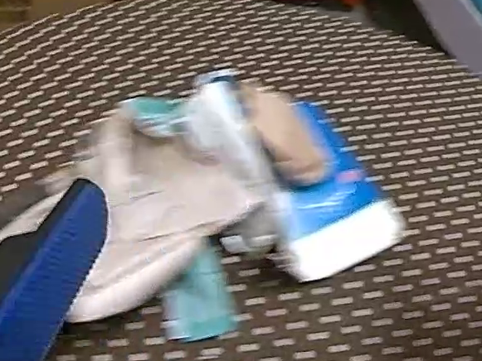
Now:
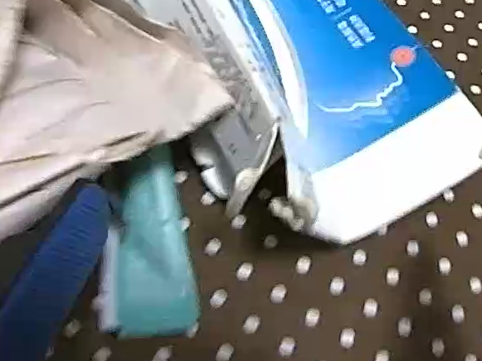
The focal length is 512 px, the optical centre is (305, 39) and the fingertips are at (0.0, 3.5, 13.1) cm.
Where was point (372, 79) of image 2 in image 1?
[328, 189]
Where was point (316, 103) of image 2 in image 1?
[294, 203]
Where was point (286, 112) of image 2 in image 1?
[276, 208]
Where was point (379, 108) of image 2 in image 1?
[333, 206]
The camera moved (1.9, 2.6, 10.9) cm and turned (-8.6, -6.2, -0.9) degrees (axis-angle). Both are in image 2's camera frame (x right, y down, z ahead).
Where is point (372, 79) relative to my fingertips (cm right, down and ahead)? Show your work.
In image 1: (328, 189)
Lens distortion: too large to triangulate
Estimated depth ~ 17.0 cm
Right of the camera = (x - centre x) * depth / focal length = (372 - 305) * 17.0 / 512 = 2.2 cm
Down from the camera = (y - centre y) * depth / focal length = (79 - 39) * 17.0 / 512 = 1.3 cm
Offset = (right, down, depth) - fingertips = (2.2, 1.3, 17.0) - (0.0, 3.5, 13.1) = (2.2, -2.2, 3.9) cm
Between the fingers? no
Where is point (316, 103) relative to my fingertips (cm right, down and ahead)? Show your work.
In image 1: (294, 203)
Lens distortion: small
Without the rotation = (294, 203) rotated by (8.6, 6.2, 0.9) degrees = (347, 122)
Shift in x = 347 - 316 = 31 px
Pixels from centre = 347 - 305 = 42 px
Depth = (focal length * move right - pixels from centre * move ahead) / shift = (512 * 1.9 - 42 * 10.9) / 31 = (972.8 - 457.8) / 31 = 515 / 31 = 16.6 cm
Right of the camera = (x - centre x) * depth / focal length = (316 - 305) * 16.6 / 512 = 0.4 cm
Down from the camera = (y - centre y) * depth / focal length = (103 - 39) * 16.6 / 512 = 2.1 cm
Offset = (right, down, depth) - fingertips = (0.4, 2.1, 16.6) - (0.0, 3.5, 13.1) = (0.4, -1.4, 3.5) cm
Between the fingers? no
